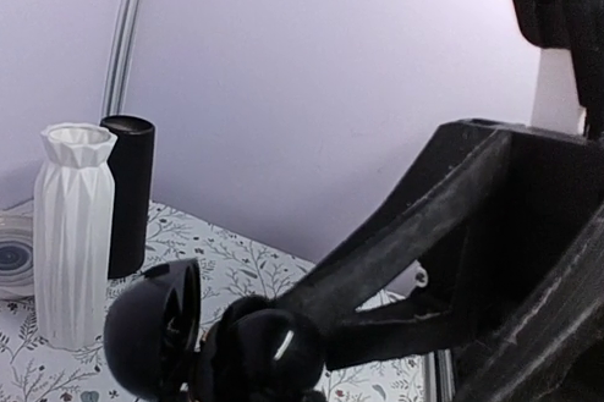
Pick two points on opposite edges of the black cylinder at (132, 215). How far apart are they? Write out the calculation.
True span ≈ 21.7 cm
Edge pixels: (127, 114), (135, 271)
Apparent span = √((135 − 127)² + (271 − 114)²) = 157 px
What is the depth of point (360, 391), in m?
0.467
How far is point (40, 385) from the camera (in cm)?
36.3
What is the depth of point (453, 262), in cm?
11.2
